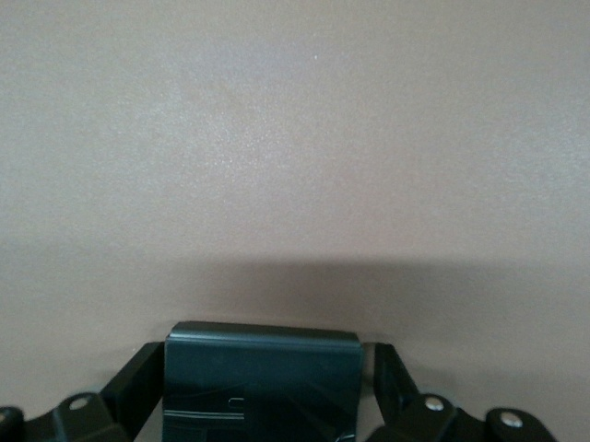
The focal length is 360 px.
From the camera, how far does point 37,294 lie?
147mm

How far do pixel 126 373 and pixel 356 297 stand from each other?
9.0cm

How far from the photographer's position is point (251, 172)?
0.481 feet

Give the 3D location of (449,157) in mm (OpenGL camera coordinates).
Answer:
(63, 27, -147)

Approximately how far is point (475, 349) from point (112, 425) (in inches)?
5.30

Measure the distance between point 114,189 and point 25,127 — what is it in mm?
45

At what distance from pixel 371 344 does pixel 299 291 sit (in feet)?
0.12

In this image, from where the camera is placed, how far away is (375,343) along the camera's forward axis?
0.15 m

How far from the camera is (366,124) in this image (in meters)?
0.15

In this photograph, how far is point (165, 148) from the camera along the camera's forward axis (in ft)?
0.48

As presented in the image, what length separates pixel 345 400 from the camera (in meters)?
0.13

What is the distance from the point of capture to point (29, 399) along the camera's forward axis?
0.15 meters

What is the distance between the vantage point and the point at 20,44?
14.6 centimetres

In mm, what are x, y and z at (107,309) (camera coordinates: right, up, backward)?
(-79, -36, -147)

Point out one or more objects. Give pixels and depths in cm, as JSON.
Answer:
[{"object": "phone", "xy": [261, 379], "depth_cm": 13.1}]
